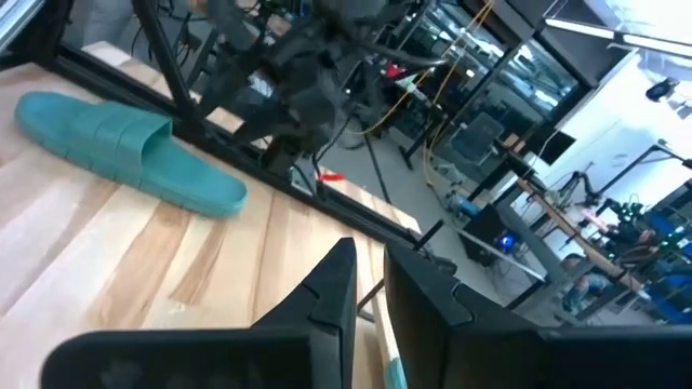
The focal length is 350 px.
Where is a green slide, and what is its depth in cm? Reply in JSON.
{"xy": [109, 136], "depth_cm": 38.9}
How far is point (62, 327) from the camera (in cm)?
26.5
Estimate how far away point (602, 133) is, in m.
4.42
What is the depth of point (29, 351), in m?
0.24
